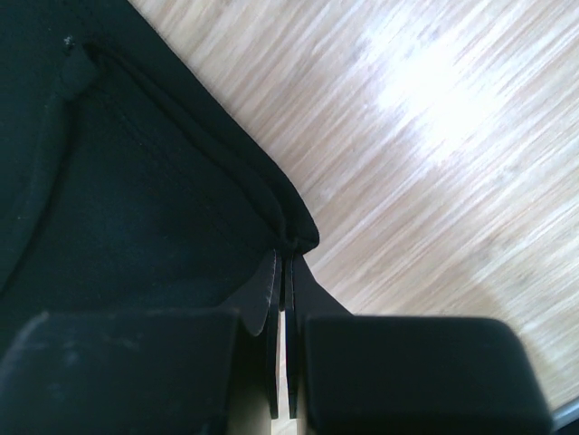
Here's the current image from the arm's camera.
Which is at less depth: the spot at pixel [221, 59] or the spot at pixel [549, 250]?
The spot at pixel [221, 59] is nearer the lens.

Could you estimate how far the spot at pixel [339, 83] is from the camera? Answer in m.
It's roughly 0.15 m from the lens.

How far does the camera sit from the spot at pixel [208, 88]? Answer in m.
It's about 0.15 m away.

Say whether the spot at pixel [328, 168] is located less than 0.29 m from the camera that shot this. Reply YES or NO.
YES

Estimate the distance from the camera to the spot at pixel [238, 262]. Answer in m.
It's about 0.17 m away.

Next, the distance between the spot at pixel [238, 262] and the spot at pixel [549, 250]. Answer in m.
Roughly 0.15 m in a straight line.

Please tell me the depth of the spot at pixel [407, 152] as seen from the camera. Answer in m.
0.16 m.

